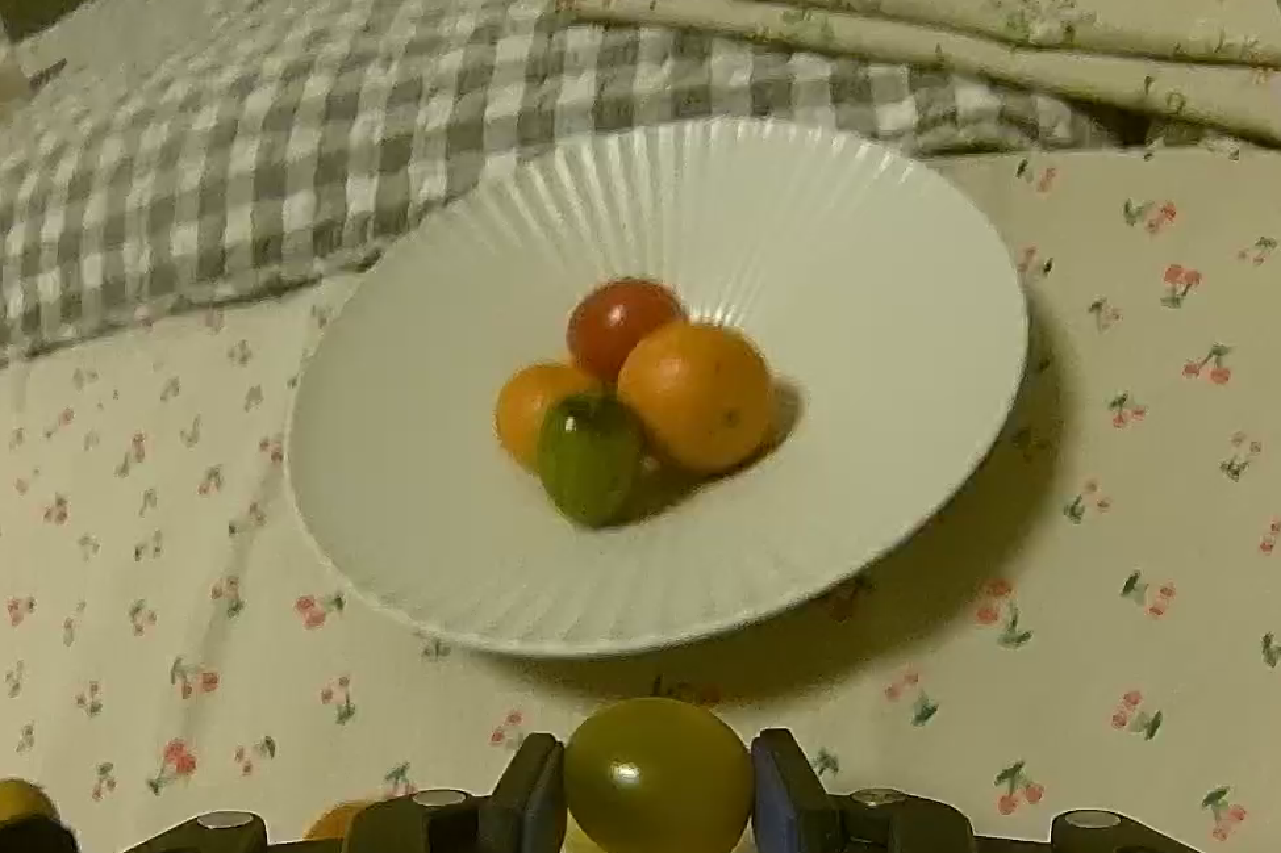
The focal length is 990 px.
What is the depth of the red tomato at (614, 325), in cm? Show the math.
Real span ≈ 3.4 cm
Opposite edges: (575, 363), (658, 284)
Apparent span = sqrt((658 - 575)^2 + (363 - 284)^2) = 115 px
Distance from the camera = focal length * real span / apparent span = 990 * 3.4 / 115 = 29.3 cm
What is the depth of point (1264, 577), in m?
0.213
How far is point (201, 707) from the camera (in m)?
0.271
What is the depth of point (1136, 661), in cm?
21.5
